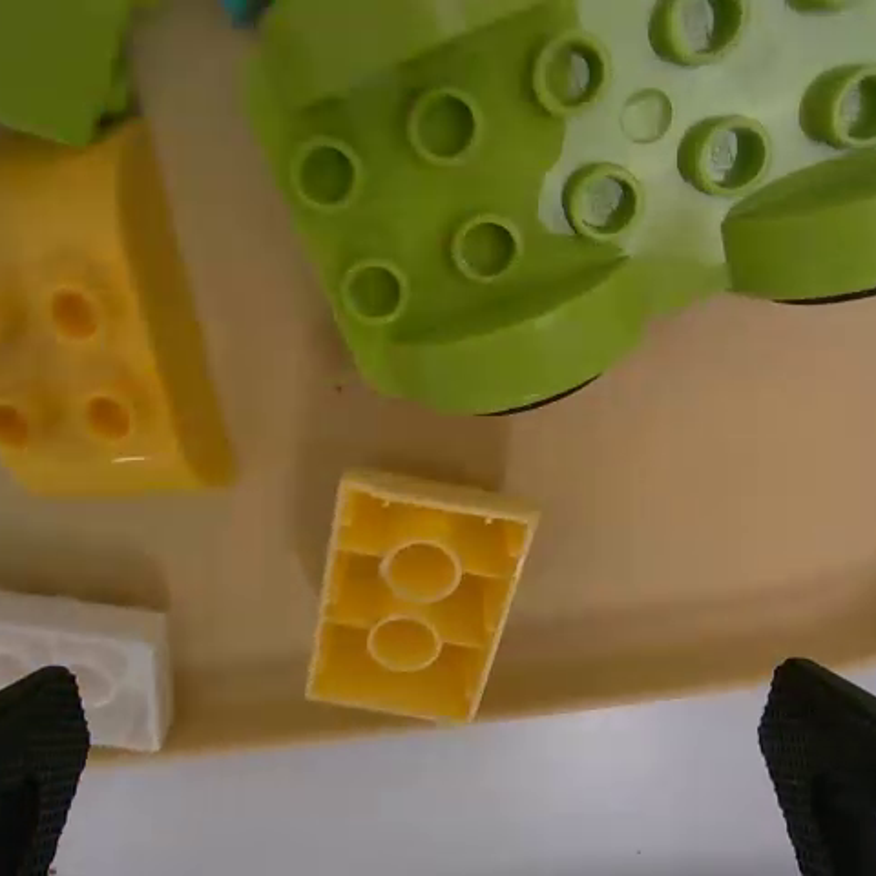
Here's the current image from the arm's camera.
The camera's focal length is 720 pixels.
Horizontally, the gripper falls on this side of the yellow block @ (44, 245) in the photo: right
In this photo, the way the tan tray @ (761, 493) must go, left or right, to reach the yellow block @ (44, 245) is left.
In image terms, the vertical direction the yellow block @ (44, 245) must move to reach the tan tray @ (761, 493) is down.
